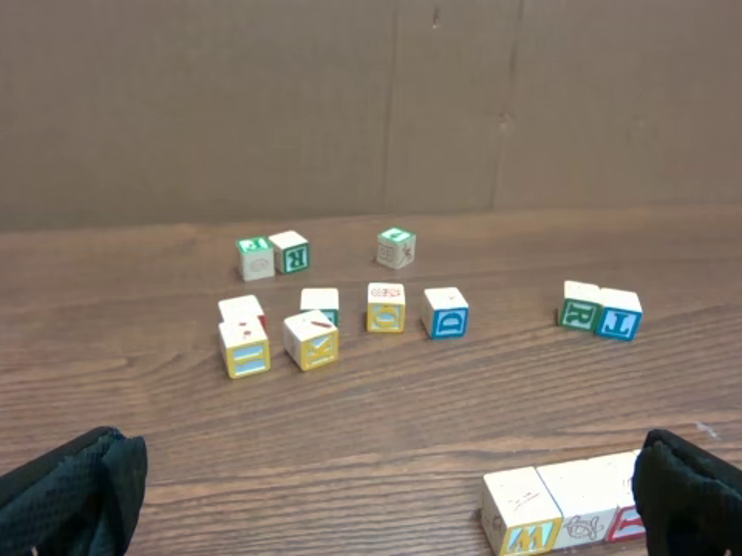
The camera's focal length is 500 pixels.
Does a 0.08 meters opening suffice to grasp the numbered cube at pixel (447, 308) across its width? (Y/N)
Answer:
Y.
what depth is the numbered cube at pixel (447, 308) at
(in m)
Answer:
About 0.405 meters.
